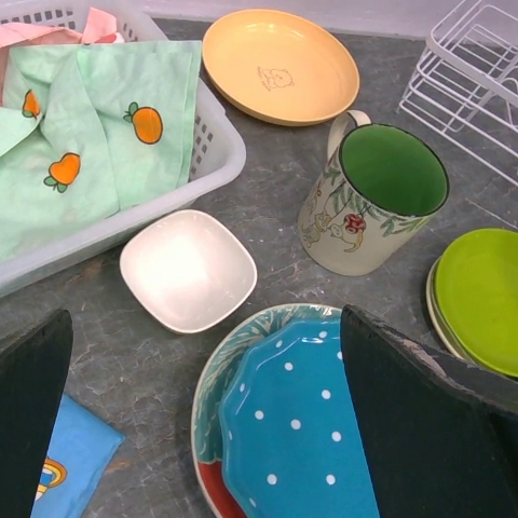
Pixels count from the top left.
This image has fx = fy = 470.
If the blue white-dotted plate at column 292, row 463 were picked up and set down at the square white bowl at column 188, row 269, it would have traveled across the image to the left.
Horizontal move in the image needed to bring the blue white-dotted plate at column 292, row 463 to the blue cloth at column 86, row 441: left.
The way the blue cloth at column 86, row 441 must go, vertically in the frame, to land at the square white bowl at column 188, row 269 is up.
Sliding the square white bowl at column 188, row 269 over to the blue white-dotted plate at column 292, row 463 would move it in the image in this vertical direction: down.
